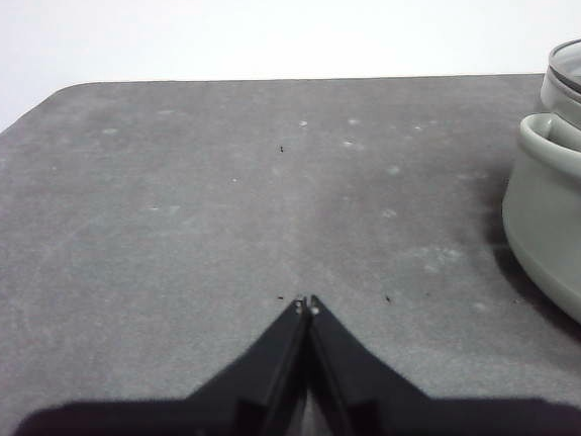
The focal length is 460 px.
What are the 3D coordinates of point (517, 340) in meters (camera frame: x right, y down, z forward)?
(0.135, 0.073, 0.270)

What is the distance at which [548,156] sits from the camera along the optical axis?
0.718 feet

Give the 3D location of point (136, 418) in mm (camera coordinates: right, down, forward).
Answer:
(-18, 24, 55)

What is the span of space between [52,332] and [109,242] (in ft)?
0.309

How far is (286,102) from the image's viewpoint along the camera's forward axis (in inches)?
25.64

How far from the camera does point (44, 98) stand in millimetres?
749

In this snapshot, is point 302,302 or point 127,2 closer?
point 302,302

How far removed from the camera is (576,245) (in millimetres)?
245

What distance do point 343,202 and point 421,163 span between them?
0.390 feet

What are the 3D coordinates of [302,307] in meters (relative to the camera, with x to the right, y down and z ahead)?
(0.003, 0.024, 0.122)

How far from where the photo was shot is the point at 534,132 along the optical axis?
0.231 meters

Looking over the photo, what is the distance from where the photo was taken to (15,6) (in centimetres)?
67.8

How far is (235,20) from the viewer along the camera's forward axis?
70.4cm

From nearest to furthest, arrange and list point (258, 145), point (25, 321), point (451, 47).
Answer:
1. point (25, 321)
2. point (258, 145)
3. point (451, 47)

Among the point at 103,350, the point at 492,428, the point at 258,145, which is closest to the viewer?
the point at 492,428

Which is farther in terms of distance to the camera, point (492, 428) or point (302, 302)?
point (302, 302)

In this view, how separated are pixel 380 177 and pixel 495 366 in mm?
235

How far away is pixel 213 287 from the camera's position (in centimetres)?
31.8

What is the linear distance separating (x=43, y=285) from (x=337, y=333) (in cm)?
28.6

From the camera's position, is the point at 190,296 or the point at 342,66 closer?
the point at 190,296

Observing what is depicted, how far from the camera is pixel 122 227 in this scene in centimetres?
38.6

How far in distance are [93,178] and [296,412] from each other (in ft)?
1.351

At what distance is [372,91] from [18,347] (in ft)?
1.851
